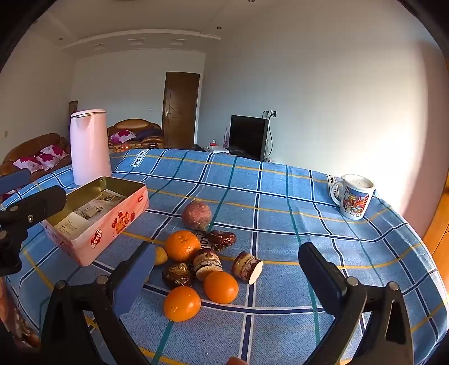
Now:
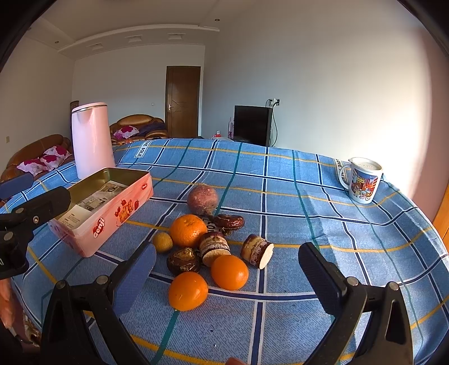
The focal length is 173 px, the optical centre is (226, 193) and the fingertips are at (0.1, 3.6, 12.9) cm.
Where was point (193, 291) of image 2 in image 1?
[187, 304]
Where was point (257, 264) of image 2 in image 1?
[247, 280]
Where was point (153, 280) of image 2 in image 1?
[148, 292]
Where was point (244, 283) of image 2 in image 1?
[234, 297]
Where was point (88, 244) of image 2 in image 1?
[86, 254]
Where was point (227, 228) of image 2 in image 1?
[219, 245]
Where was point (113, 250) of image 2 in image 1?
[110, 261]
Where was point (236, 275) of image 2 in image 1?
[227, 290]
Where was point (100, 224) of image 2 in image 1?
[98, 235]
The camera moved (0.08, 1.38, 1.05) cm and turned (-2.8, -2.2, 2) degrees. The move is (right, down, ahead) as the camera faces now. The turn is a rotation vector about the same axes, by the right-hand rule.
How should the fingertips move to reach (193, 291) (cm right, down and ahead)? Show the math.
Same point in image 1: (187, 304)
Lens distortion: too large to triangulate
Depth: about 13.0 cm
Right of the camera: about -2.8 cm
Down from the camera: about 8.4 cm
From the fingertips = (right, down, depth) - fingertips = (-2.8, 8.4, 13.0) - (0.1, 3.6, 12.9) = (-2.9, 4.8, 0.1) cm
Would closing now pinch that exact spot? no
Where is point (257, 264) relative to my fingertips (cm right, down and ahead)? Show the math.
Same point in image 1: (247, 280)
Lens distortion: small
Without the rotation = (247, 280) rotated by (2.8, 2.2, -2) degrees = (256, 269)
Parallax in y = 269 - 264 = 5 px, too small to triangulate
Depth: about 17.8 cm
Right of the camera: about 3.4 cm
Down from the camera: about 7.9 cm
From the fingertips = (right, down, depth) - fingertips = (3.4, 7.9, 17.8) - (0.1, 3.6, 12.9) = (3.3, 4.3, 4.9) cm
Would closing now pinch that exact spot? no
